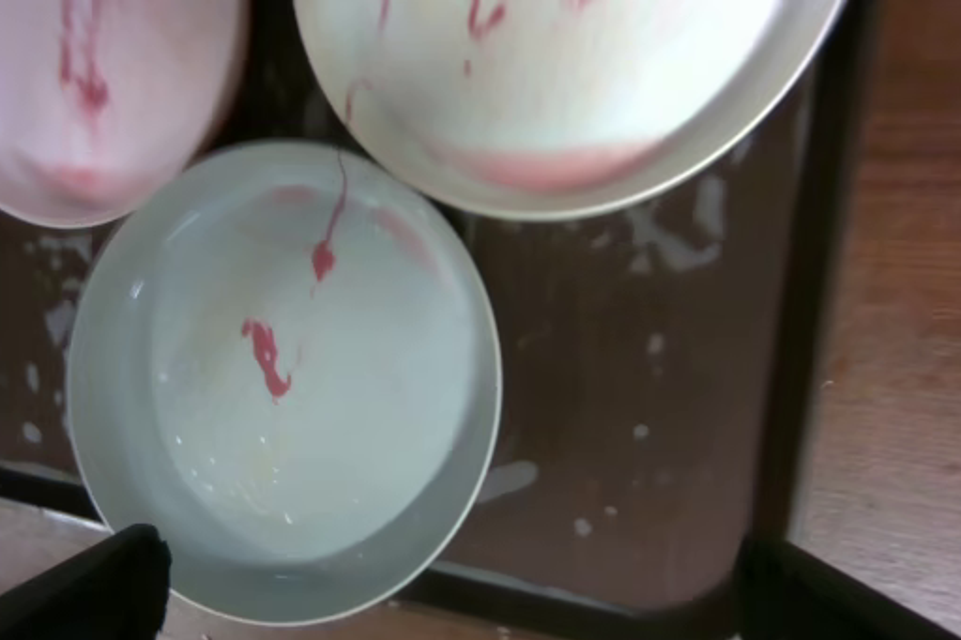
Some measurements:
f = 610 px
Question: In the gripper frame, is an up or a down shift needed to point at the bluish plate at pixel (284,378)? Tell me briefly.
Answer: It's down.

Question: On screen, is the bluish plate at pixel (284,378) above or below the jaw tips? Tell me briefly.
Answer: In the camera image, the bluish plate at pixel (284,378) is above the jaw tips.

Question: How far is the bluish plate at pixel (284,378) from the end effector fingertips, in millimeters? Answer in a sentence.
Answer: The distance separating the bluish plate at pixel (284,378) from the fingertips is 185 mm.

